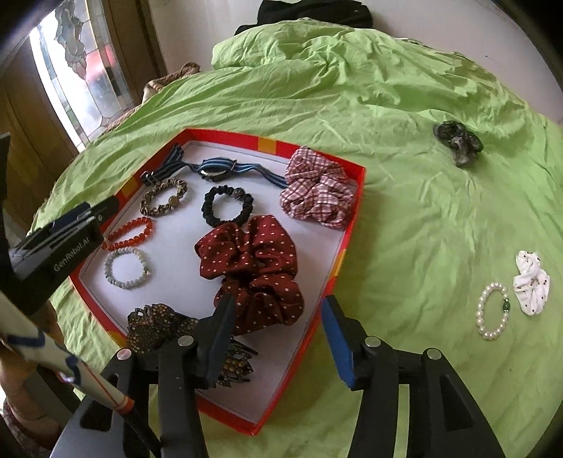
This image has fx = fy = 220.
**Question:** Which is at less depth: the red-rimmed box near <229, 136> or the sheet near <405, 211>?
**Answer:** The sheet

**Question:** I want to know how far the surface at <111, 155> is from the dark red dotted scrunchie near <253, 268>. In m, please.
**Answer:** Around 0.370m

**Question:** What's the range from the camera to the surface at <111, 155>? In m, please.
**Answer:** Around 0.289m

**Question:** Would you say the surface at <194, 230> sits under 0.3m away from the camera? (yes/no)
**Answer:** Yes

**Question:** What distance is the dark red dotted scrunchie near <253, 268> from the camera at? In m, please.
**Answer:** Around 0.156m

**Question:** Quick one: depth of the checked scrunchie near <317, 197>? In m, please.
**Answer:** Around 0.191m

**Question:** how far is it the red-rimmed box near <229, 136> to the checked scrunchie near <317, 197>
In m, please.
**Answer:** Around 0.165m

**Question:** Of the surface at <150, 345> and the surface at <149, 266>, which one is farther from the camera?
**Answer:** The surface at <149, 266>

